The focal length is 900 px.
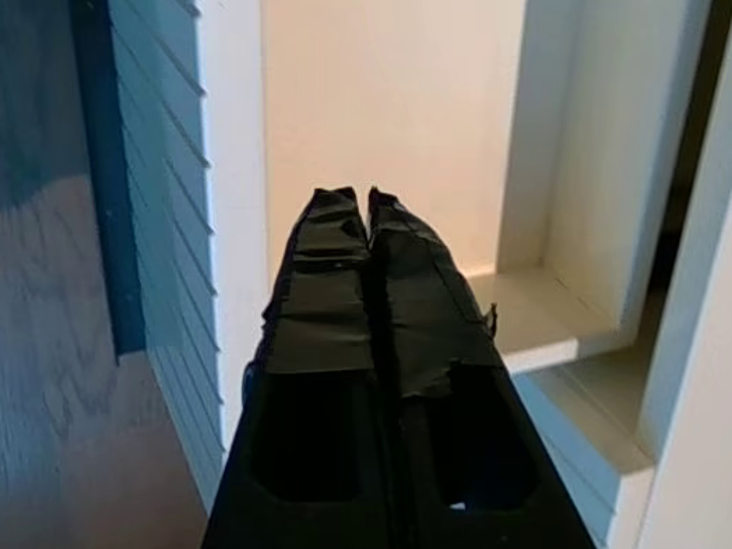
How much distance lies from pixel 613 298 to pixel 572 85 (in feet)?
0.336

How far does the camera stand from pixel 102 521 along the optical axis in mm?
849

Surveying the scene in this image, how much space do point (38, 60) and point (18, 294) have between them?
0.621ft

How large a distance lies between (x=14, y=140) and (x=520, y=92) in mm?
385

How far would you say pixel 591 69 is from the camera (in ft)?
1.381

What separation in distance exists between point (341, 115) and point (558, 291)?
0.148m

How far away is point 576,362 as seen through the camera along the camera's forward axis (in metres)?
0.445

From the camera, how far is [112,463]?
816mm

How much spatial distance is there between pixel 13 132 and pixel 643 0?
446mm

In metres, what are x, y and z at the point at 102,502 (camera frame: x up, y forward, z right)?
(-0.217, 0.836, -0.252)

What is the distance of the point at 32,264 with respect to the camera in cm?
68.5

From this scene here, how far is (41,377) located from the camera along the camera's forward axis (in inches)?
29.05

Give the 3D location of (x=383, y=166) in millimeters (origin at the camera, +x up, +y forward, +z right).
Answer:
(50, 422, 7)

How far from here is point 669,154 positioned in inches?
15.36

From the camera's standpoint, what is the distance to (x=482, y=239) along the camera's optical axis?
1.537 ft

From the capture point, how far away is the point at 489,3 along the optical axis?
405 mm

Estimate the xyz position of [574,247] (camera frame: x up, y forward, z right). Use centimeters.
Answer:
(1.3, 45.5, 10.1)

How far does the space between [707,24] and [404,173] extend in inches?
5.57
